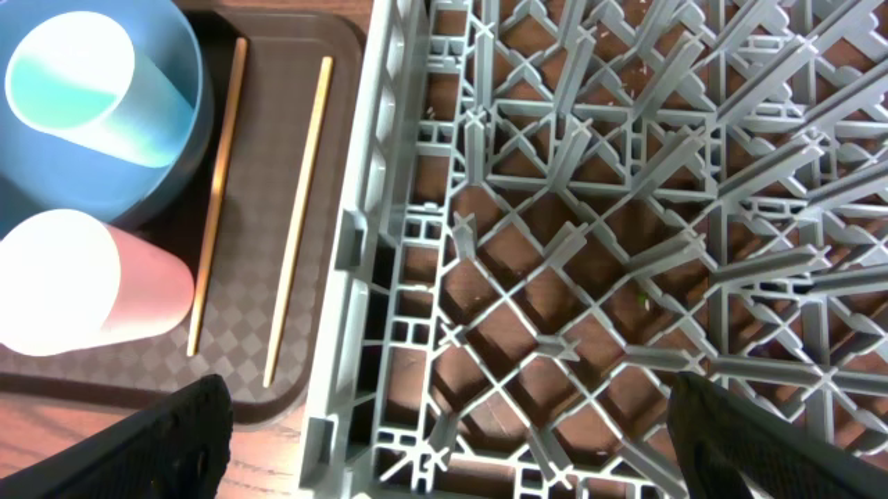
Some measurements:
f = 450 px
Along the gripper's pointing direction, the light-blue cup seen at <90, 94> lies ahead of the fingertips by 22.6 cm.
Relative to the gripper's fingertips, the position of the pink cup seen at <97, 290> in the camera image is higher.
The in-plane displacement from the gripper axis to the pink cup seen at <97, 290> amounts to 17.6 cm left and 4.4 cm down.
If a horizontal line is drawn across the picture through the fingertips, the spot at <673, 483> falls below it.
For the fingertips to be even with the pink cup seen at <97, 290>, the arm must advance 12.6 cm.
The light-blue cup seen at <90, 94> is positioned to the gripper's left.
